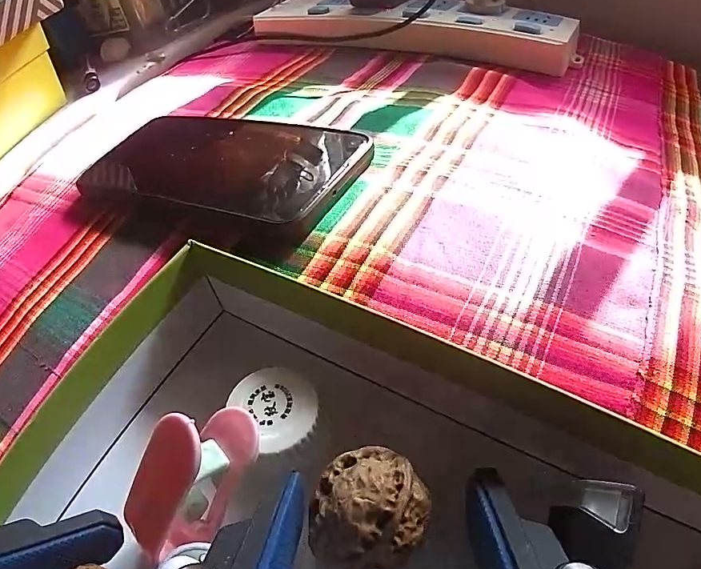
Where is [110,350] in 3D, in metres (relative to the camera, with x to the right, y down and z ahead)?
(-0.073, 0.018, 0.137)

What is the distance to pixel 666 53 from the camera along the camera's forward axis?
34.9cm

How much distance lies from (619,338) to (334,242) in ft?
0.372

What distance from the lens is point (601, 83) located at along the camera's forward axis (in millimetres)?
285

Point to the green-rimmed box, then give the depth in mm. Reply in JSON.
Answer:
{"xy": [256, 279], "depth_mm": 146}

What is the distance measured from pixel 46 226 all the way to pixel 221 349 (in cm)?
17.1

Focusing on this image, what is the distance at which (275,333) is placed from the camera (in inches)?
6.48

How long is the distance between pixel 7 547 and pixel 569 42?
1.232ft

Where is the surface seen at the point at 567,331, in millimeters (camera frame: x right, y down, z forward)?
(73, 14, 154)

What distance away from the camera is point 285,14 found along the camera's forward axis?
1.211 feet

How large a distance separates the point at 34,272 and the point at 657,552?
294 millimetres

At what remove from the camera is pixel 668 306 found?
0.513 feet

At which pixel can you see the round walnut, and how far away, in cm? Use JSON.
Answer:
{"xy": [370, 509], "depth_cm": 10.0}

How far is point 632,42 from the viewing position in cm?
36.3

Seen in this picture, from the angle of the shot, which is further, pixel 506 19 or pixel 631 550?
pixel 506 19

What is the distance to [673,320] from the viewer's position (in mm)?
152

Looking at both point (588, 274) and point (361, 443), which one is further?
point (588, 274)

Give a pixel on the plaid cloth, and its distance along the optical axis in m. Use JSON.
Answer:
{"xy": [544, 183], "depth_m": 0.210}

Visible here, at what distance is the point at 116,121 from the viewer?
1.082 feet

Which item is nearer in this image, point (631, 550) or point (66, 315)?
point (631, 550)
